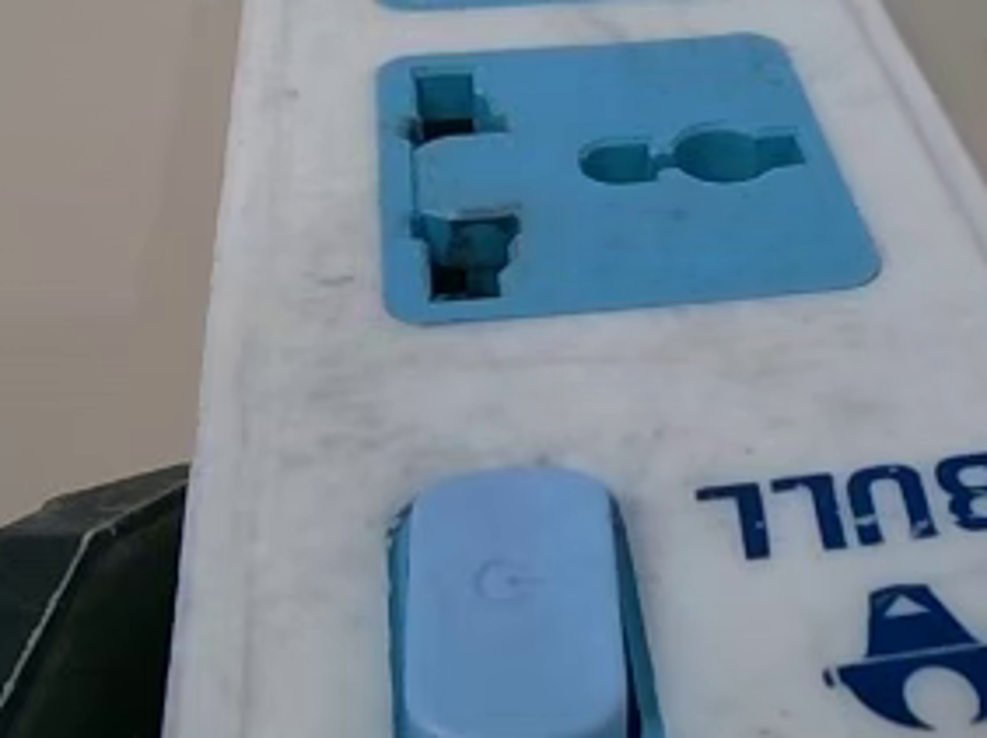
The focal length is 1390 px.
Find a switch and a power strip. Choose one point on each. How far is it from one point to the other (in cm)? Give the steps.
Switch: pixel (512, 589), depth ≈ 6.7 cm
Power strip: pixel (722, 683), depth ≈ 6.7 cm
Offset across the image ≈ 1.1 cm
Depth offset = 6.7 - 6.7 = 0.0 cm
Total distance = √(offset across the image² + depth offset²) = √(1.1² + 0.0²) = 1.1 cm
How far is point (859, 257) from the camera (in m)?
0.09
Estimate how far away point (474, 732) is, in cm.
6.2
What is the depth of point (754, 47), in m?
0.11
